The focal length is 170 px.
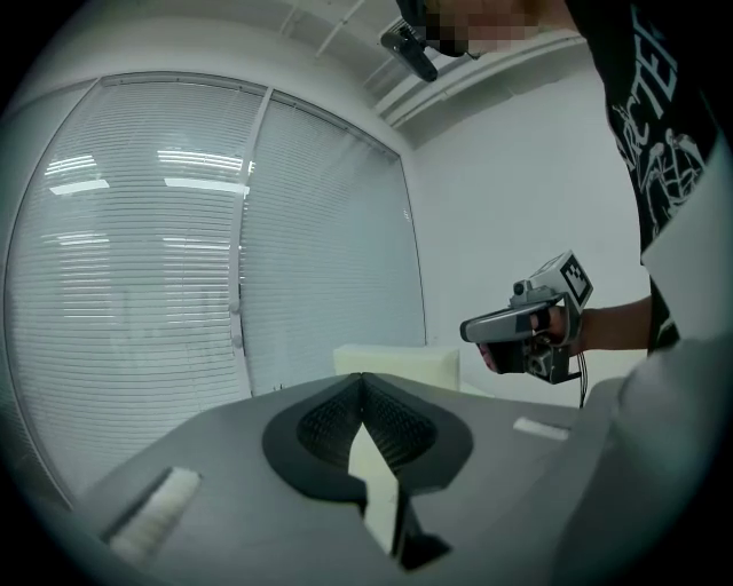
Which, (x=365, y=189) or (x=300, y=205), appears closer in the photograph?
(x=300, y=205)

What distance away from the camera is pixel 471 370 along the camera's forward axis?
3.346 feet

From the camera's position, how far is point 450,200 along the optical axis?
3.910 feet

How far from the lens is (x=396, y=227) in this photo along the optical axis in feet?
3.702

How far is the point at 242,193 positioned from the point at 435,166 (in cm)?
152.1

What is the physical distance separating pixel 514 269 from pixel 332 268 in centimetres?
109.9

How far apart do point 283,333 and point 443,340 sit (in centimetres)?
104.6

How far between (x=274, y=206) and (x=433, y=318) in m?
1.179

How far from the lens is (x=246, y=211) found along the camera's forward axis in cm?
53.7

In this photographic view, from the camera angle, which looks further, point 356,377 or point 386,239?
point 386,239

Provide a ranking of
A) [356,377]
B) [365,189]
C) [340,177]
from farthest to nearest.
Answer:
[365,189] → [340,177] → [356,377]

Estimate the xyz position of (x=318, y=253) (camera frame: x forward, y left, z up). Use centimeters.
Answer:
(72.8, 21.5, 17.0)

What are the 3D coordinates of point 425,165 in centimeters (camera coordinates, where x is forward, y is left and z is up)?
(134.3, -52.7, 117.4)

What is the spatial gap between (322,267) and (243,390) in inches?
22.33

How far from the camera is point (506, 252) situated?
936mm

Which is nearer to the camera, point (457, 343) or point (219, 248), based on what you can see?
point (219, 248)

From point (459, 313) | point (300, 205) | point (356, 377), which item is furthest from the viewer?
point (459, 313)

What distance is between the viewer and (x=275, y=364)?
0.558 metres

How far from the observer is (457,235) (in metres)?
1.146

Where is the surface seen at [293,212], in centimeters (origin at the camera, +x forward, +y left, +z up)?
(66.4, 31.7, 34.1)

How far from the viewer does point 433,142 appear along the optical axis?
1307 mm

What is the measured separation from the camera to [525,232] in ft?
2.823

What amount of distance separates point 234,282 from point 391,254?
836 mm
